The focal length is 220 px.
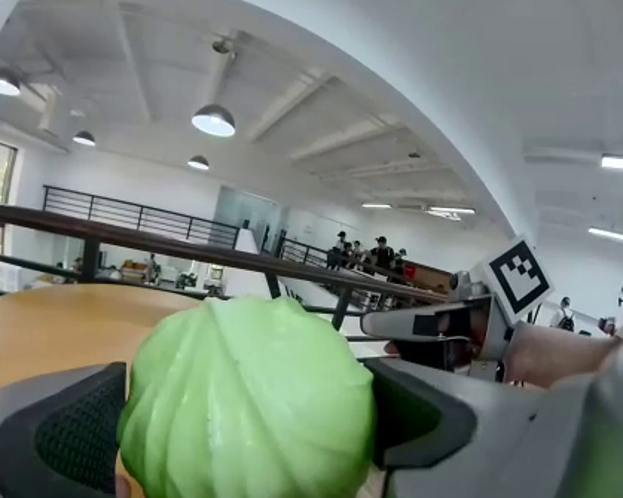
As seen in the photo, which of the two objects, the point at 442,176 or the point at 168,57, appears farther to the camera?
the point at 442,176

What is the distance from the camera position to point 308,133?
5.23m

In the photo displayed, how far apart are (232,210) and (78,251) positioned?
4619mm

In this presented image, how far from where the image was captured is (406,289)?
165.3 cm

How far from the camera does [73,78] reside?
83.74 inches

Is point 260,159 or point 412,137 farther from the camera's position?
point 260,159

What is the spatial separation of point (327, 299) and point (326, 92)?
4355 mm

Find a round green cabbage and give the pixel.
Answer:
(247, 418)

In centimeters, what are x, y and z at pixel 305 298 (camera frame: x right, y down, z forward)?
(-13.2, 130.6, 597.5)

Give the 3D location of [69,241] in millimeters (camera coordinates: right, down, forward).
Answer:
(-6172, -234, 3654)

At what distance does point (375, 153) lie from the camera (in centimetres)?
524.5

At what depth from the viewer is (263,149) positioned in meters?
6.43

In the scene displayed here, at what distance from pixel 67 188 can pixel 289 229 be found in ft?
22.00

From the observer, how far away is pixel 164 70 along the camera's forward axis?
285.2 cm

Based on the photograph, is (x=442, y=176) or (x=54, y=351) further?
(x=442, y=176)

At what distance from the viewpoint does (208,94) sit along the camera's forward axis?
3476mm

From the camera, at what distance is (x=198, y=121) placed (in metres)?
2.13

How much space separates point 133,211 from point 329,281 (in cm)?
622.1
